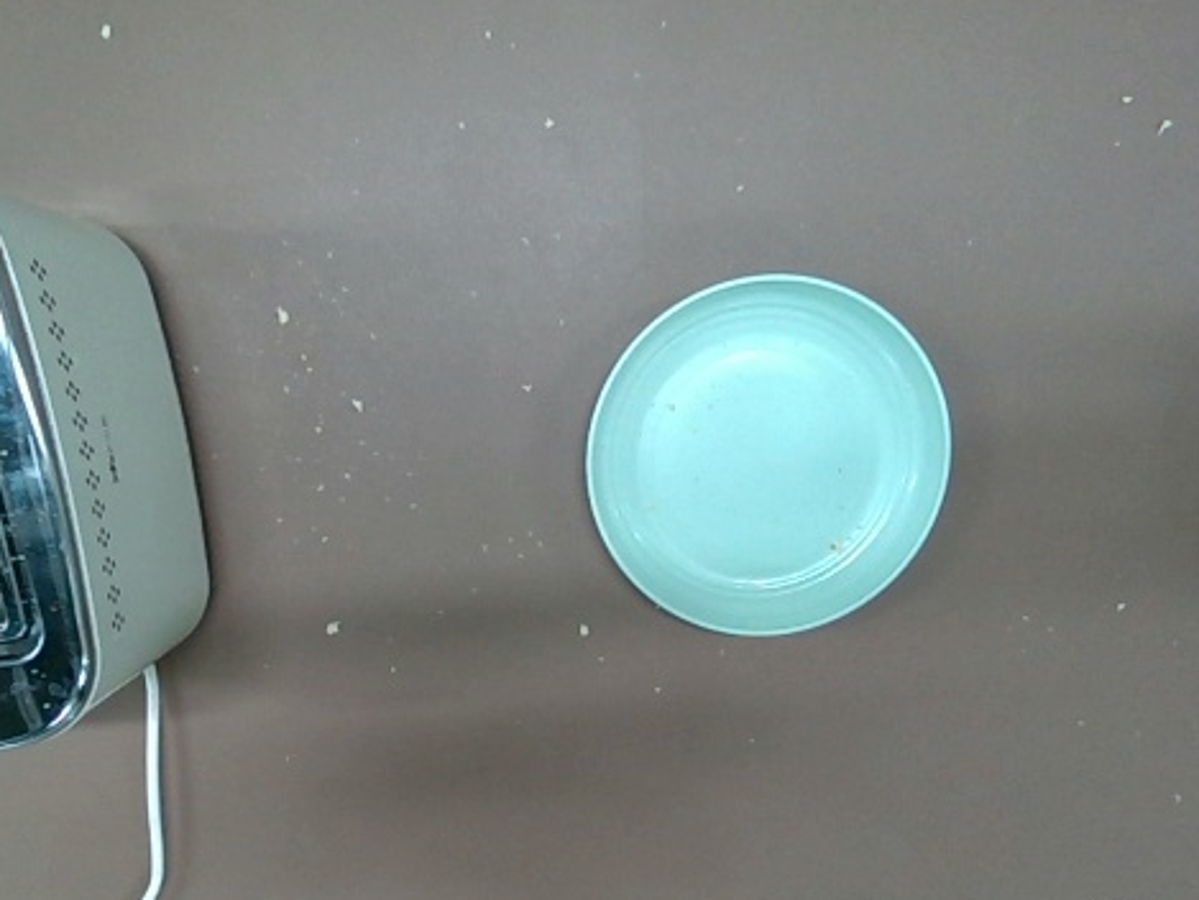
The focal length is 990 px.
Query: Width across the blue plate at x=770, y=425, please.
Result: 19.7 centimeters.
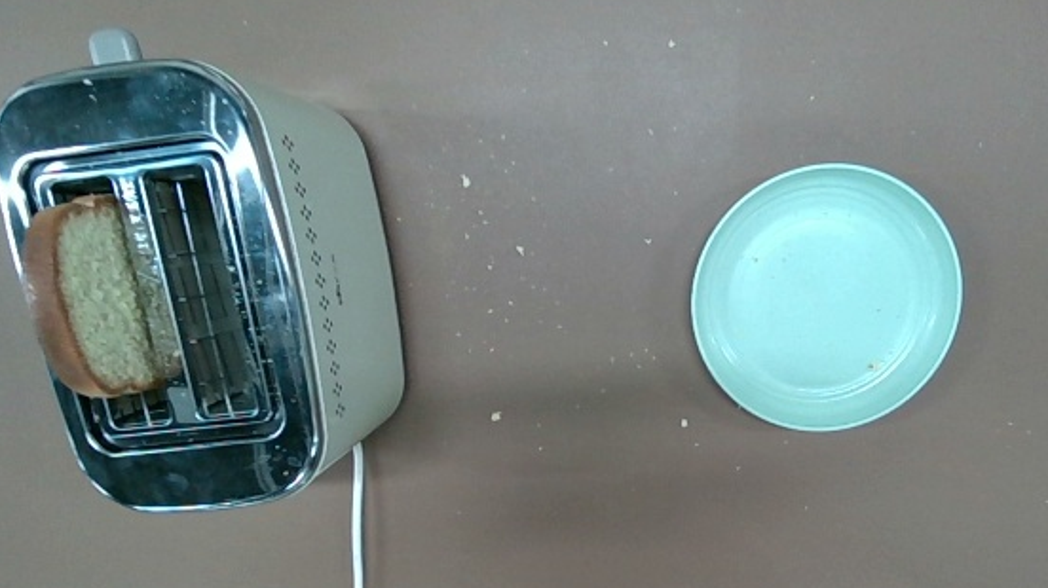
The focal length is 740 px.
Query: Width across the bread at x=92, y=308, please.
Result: 5.7 centimeters.
